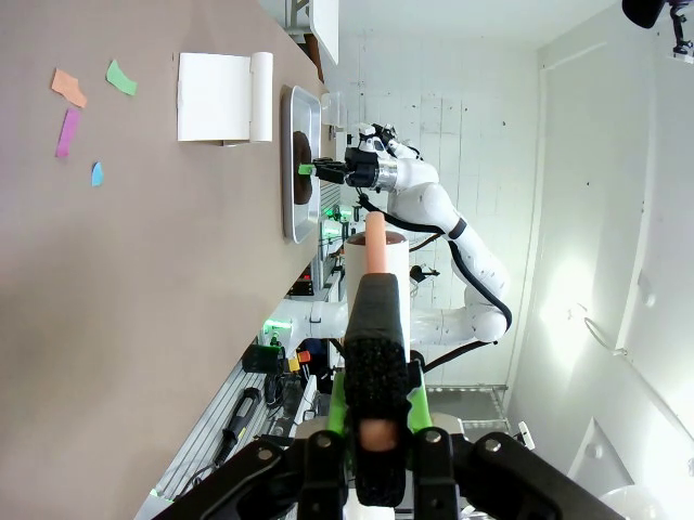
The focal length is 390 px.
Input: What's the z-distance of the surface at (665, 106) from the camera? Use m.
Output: 1.639m
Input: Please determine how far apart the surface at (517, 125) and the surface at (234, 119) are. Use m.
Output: 3.905m
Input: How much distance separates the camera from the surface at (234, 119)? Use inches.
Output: 16.5in
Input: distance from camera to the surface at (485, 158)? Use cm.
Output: 375.7cm
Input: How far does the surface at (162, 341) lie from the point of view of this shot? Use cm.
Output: 37.8cm
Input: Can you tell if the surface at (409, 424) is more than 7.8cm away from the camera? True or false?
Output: True
